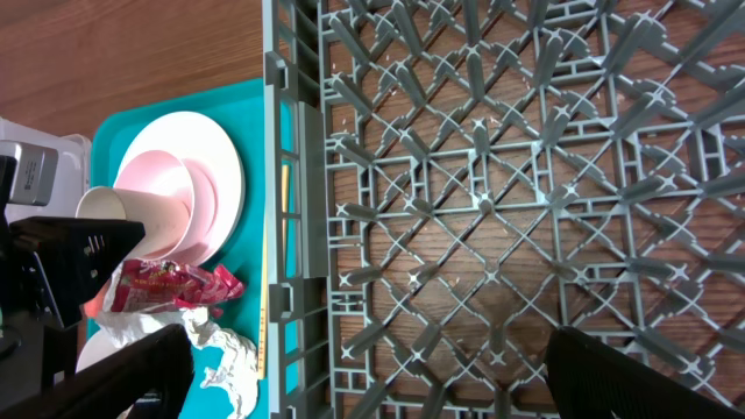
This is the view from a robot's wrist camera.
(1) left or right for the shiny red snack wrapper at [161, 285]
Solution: Left
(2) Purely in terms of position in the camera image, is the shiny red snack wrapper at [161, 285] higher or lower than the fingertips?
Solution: Higher
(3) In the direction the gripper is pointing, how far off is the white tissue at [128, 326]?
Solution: 219 mm
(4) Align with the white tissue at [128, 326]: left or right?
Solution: Left
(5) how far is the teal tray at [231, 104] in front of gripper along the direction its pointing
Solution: 378 mm
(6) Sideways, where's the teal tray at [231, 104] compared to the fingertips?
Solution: Left by 164 mm
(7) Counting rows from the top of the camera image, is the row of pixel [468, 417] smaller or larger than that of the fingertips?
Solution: Larger
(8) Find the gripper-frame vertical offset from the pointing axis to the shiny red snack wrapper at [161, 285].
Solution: Down by 168 mm
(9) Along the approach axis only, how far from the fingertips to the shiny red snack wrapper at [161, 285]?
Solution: 253 mm
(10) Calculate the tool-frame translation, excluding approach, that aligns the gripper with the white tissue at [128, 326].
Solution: Left by 244 mm and down by 194 mm
